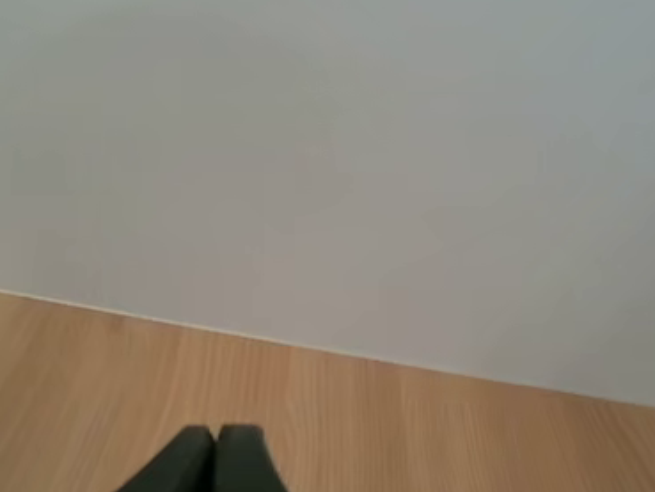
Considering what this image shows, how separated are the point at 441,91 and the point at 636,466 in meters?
0.293

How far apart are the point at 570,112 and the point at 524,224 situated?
3.11 inches

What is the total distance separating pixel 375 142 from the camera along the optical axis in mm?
434

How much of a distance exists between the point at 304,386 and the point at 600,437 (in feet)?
0.714

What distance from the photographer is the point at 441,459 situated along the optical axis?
45.0 cm

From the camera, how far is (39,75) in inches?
16.29

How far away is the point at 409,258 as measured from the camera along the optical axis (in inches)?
18.82

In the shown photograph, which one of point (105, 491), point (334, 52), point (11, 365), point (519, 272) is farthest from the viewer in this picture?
point (519, 272)

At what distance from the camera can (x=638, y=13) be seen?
393 mm

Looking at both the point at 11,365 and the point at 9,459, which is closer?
the point at 9,459

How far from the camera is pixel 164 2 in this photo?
39.1cm

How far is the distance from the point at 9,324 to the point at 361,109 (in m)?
0.286

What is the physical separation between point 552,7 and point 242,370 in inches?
11.93

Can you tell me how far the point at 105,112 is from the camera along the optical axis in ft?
1.398

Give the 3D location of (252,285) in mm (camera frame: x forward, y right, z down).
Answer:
(491, -54, 28)

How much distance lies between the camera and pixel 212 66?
41.0cm

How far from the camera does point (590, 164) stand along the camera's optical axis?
1.444 ft

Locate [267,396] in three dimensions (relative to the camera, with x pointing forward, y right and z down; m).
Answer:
(0.466, -0.041, 0.103)

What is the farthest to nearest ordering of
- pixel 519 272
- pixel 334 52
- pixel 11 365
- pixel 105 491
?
pixel 519 272 → pixel 11 365 → pixel 334 52 → pixel 105 491

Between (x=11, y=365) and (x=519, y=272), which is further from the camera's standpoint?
(x=519, y=272)

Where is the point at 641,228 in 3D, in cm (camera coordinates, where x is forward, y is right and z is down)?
(46.3, 20.8, -1.2)
